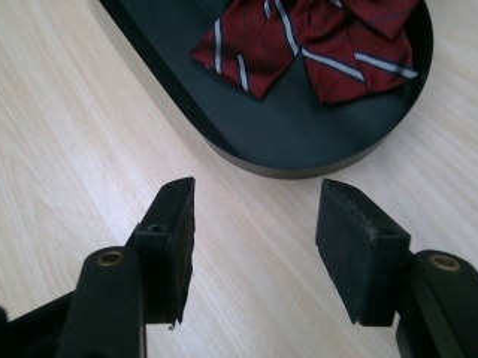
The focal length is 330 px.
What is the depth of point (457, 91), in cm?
20.0
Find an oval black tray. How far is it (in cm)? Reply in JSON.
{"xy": [287, 137], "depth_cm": 21.1}
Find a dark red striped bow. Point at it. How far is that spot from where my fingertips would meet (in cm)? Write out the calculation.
Where the fingertips would meet: at (250, 203), depth ≈ 11.2 cm
Dark red striped bow: at (345, 33), depth ≈ 20.7 cm
Ahead = object depth − fingertip depth = 20.7 − 11.2 = 9.5 cm
Right of the fingertips ≈ 6.9 cm
Down from the fingertips ≈ -10.2 cm
Distance = √(ahead² + right² + down²) = √(9.5² + 6.9² + (-10.2)²) = 15.6 cm
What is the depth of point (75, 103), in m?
0.249
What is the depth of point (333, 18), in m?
0.204
